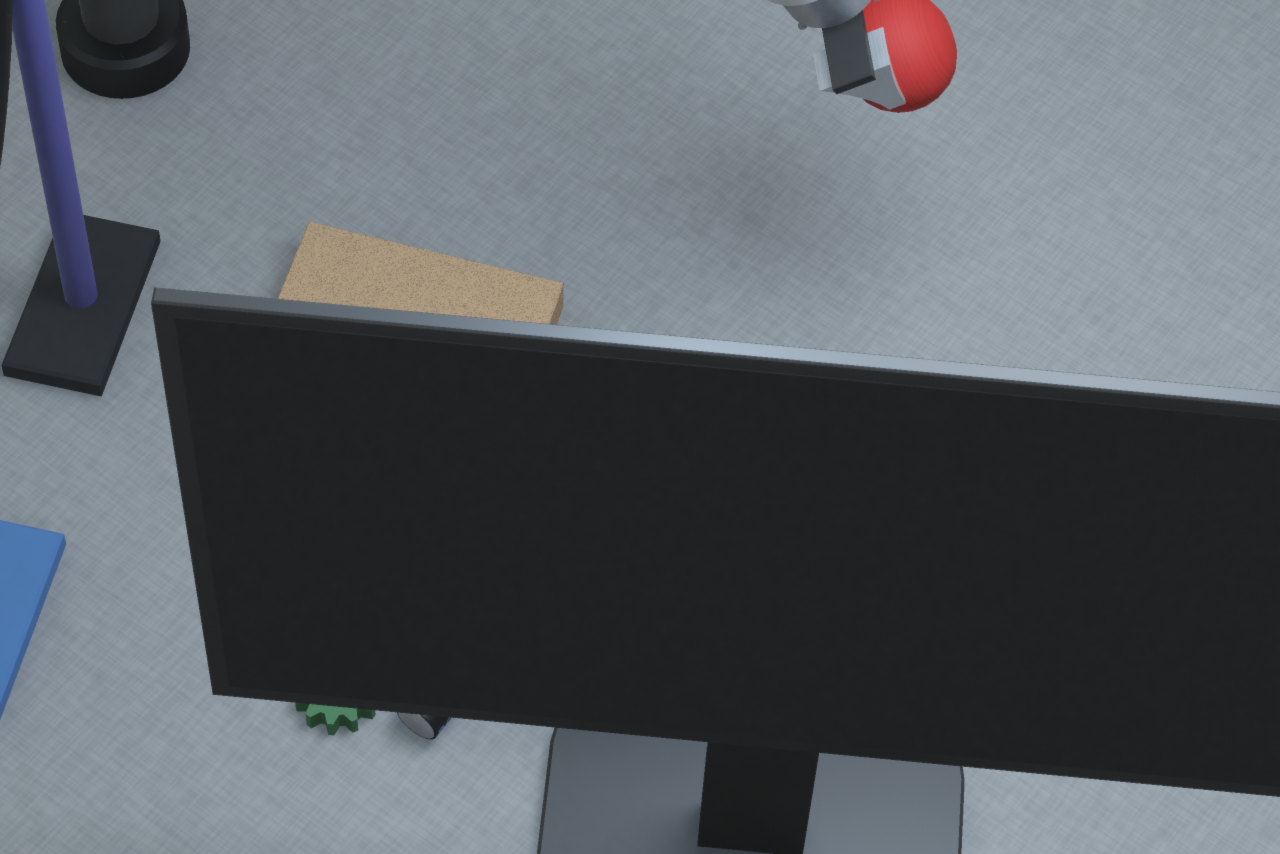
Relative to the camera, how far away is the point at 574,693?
162.0 cm

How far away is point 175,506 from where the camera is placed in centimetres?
188.2

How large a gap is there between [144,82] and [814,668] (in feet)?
2.175

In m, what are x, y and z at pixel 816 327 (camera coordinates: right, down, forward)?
(0.102, -0.057, 1.961)

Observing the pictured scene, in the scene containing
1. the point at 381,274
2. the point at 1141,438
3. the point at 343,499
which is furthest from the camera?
the point at 381,274

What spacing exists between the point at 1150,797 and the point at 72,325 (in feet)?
2.154

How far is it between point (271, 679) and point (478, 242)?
42.7cm

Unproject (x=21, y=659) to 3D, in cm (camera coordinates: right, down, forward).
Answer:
(-33.1, 12.5, 182.2)

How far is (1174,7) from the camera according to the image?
209.9 cm

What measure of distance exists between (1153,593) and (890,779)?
1.090ft

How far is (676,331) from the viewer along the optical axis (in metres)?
1.956

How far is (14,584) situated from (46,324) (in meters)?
0.170

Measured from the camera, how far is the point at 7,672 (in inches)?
71.09

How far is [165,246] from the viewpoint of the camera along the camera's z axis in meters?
1.978

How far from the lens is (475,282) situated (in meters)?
1.940

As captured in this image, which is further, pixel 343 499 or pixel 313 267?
pixel 313 267

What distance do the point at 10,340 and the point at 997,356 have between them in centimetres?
56.4

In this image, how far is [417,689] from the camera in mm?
1631

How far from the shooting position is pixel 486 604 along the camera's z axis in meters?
1.556

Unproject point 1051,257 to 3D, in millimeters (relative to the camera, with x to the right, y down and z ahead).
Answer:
(241, -99, 1993)

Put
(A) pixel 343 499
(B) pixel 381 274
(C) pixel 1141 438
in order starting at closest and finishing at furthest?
(C) pixel 1141 438, (A) pixel 343 499, (B) pixel 381 274

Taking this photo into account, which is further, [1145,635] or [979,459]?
[1145,635]

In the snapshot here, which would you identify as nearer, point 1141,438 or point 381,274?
point 1141,438
